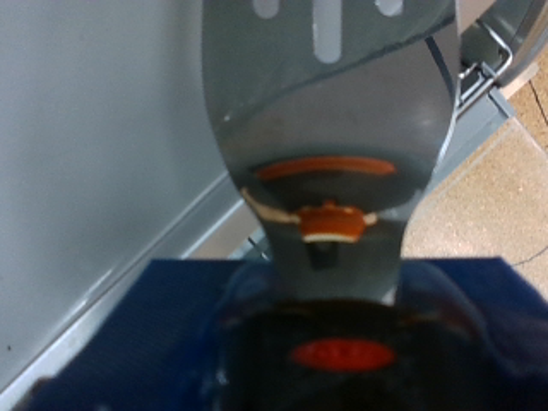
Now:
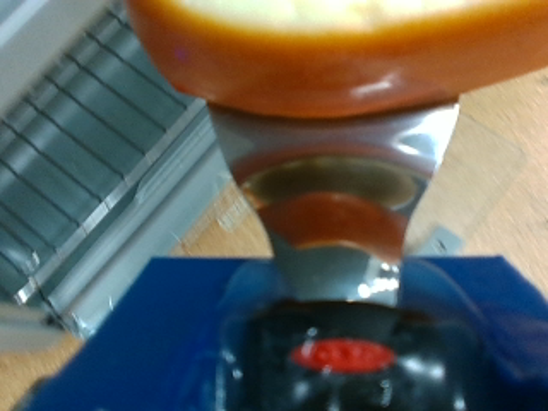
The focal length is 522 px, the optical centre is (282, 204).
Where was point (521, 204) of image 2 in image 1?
out of view
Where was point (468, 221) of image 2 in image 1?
out of view
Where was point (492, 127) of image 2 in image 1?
out of view
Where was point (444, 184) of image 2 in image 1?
out of view
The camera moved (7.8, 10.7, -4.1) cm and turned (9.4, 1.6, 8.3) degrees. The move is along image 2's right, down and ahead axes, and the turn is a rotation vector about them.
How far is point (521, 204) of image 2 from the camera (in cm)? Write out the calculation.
Same point in image 1: out of view, so can't triangulate
Depth by eye: about 41.7 cm
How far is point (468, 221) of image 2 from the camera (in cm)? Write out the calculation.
Same point in image 1: out of view, so can't triangulate
Depth by eye: about 41.5 cm
